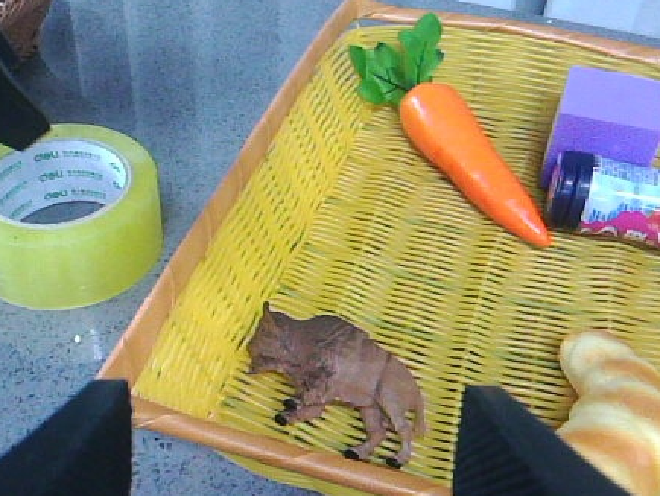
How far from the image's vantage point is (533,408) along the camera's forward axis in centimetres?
36.7

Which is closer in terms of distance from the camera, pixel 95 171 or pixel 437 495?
pixel 437 495

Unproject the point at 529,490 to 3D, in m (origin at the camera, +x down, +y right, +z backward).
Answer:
(0.028, 0.023, -0.089)

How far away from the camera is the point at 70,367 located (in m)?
0.377

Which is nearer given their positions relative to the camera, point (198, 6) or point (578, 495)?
point (578, 495)

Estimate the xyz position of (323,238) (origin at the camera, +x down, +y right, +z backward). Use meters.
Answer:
(-0.006, -0.004, -0.449)

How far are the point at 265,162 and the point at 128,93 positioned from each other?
0.206 m

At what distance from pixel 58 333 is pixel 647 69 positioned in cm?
41.9

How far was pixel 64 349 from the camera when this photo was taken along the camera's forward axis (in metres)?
0.385

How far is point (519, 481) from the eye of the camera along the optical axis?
9.2 centimetres

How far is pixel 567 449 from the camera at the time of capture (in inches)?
3.75

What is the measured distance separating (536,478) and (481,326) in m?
0.326

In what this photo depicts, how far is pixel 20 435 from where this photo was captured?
1.140 feet

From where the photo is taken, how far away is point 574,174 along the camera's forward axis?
0.449 m

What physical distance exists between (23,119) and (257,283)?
143 millimetres

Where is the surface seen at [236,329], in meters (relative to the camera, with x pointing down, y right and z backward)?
(0.040, -0.046, -0.368)

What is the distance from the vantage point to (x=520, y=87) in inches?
21.69

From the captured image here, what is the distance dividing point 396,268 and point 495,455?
336mm

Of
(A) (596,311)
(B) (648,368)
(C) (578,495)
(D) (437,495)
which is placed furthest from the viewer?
(A) (596,311)

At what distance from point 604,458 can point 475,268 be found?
0.509 ft

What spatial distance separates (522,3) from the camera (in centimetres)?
71.2

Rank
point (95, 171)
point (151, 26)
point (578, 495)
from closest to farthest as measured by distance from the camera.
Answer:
point (578, 495) → point (95, 171) → point (151, 26)
